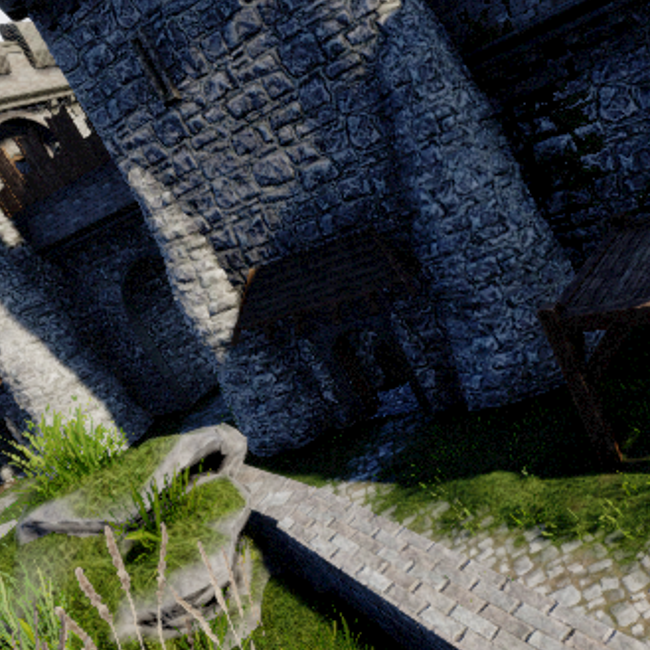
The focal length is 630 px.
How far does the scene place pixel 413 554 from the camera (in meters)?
4.46

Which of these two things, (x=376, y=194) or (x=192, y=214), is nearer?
(x=376, y=194)

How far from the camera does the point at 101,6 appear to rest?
16350 millimetres

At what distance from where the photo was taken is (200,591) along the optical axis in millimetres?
5577

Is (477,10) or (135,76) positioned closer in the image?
(477,10)

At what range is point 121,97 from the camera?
1749cm

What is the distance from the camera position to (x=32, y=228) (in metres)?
27.0

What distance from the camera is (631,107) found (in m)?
12.2

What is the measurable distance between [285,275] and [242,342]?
120 inches

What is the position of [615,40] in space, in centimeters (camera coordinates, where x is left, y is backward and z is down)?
(-598, -1176, -588)

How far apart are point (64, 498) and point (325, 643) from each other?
2.78m

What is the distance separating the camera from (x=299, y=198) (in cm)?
1611

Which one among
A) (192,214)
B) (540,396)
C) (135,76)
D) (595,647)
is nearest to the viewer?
(595,647)

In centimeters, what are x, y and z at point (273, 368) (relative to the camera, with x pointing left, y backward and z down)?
(132, -1922, 118)

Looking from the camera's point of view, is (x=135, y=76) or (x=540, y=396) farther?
(x=135, y=76)

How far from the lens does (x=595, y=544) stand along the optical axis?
32.1ft

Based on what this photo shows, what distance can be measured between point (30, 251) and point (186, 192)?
12.4 meters

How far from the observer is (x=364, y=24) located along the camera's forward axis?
13.0 meters

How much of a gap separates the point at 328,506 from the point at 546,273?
32.0ft

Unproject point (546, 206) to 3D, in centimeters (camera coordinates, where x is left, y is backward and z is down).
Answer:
(-551, -1476, -296)

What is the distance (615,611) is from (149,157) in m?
15.5

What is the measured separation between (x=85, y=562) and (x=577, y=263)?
1276 cm

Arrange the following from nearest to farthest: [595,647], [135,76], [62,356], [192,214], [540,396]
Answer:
[595,647]
[540,396]
[135,76]
[192,214]
[62,356]
